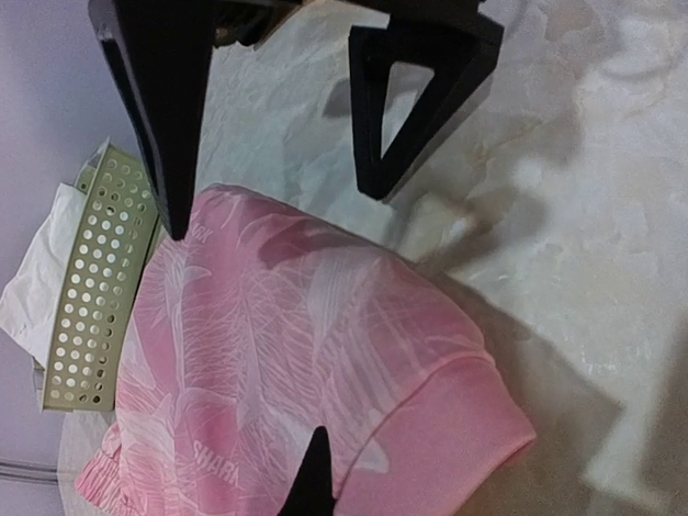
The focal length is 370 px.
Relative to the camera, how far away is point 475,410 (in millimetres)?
76

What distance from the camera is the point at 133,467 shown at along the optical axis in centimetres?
16.5

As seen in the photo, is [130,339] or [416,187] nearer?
[416,187]

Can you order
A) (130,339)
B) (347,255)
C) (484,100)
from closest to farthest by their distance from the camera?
(347,255)
(484,100)
(130,339)

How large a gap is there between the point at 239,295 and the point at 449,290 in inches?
3.38

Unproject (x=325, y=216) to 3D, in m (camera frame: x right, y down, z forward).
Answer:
(-0.010, -0.022, 0.197)

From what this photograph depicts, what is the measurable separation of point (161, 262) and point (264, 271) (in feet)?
0.311

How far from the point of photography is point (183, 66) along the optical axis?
0.063 m

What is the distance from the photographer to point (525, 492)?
3.84 inches

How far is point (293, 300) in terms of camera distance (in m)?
0.127

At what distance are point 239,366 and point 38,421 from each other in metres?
0.665

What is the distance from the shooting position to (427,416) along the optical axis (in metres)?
0.078

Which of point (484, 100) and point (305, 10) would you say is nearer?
point (484, 100)

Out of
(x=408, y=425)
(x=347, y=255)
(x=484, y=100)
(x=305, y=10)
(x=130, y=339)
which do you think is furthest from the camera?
(x=305, y=10)

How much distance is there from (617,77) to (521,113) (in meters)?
0.047

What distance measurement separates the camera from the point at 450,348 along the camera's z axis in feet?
0.280

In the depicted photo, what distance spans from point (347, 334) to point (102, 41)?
0.114 m

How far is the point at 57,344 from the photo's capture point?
279 millimetres

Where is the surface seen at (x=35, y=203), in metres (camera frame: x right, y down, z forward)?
(-0.444, -0.076, 0.407)

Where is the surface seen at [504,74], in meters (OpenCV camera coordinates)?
(0.075, -0.085, 0.148)

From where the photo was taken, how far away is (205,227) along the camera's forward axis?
0.190 m

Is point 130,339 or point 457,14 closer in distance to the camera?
point 457,14

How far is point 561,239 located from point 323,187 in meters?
0.129
